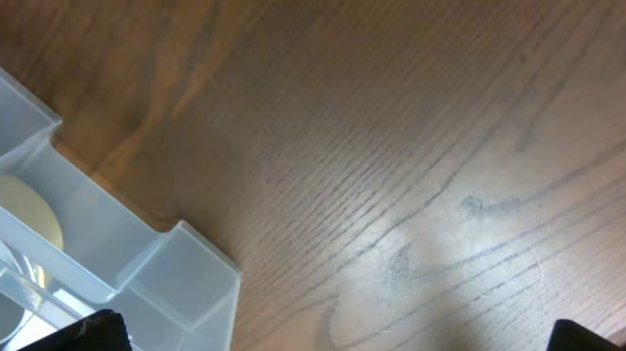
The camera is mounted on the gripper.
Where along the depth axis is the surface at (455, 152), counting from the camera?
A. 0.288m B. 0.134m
A

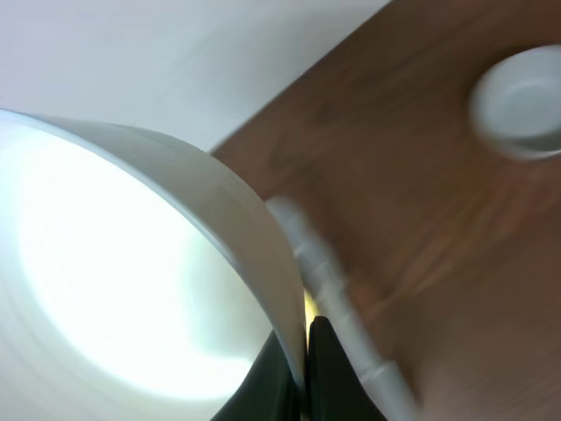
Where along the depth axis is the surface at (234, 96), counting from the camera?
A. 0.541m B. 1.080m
A

